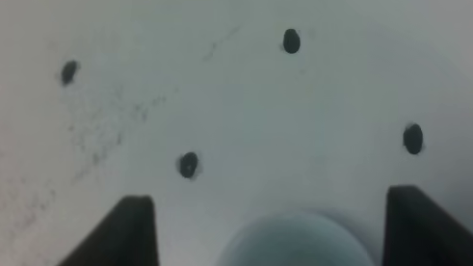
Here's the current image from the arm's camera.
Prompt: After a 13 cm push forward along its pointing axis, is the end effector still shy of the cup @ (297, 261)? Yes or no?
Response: No.

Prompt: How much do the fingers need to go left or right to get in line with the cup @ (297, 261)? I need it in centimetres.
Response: 1.6 cm to the right.

